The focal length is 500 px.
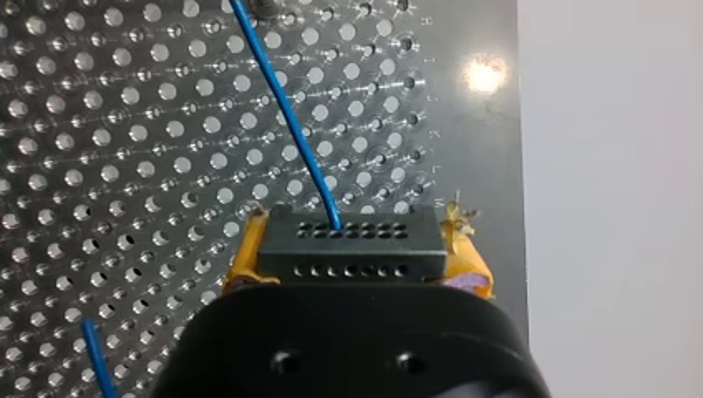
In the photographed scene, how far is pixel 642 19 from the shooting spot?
0.935ft

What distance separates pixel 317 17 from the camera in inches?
10.31

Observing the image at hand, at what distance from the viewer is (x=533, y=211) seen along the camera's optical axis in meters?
0.31

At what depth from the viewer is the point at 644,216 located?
31.4cm

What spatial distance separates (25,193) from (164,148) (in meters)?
0.08

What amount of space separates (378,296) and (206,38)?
22.2cm

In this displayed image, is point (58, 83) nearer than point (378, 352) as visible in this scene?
No

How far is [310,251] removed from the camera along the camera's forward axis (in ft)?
0.39

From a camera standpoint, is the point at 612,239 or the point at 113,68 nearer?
the point at 113,68

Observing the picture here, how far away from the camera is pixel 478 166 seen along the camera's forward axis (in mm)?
284

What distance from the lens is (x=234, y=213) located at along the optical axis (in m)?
0.28

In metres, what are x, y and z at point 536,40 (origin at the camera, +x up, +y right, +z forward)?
(0.093, 0.105, 0.282)

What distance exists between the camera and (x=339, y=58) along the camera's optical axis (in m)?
0.27

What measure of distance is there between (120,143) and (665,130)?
1.041ft

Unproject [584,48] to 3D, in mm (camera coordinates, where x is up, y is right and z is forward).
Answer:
(89, 134, 286)

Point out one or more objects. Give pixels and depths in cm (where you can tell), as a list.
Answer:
- connector (349, 247): 12.0 cm
- blue cable (286, 106)

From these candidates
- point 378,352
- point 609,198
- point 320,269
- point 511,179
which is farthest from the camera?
point 609,198

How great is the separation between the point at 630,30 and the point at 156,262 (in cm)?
30.3
